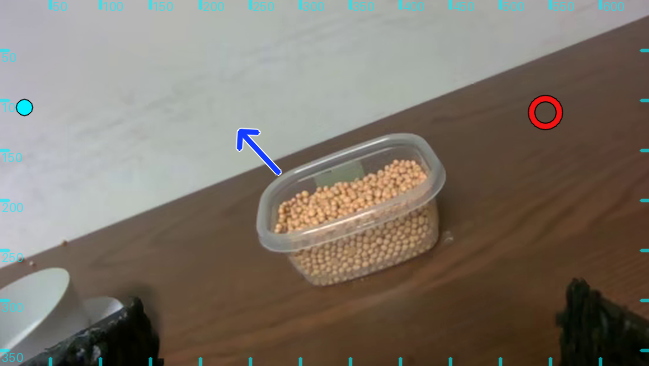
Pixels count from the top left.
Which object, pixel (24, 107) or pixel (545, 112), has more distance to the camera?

pixel (24, 107)

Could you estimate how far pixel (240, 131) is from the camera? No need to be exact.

around 61 centimetres

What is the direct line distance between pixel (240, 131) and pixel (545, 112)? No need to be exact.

around 41 centimetres

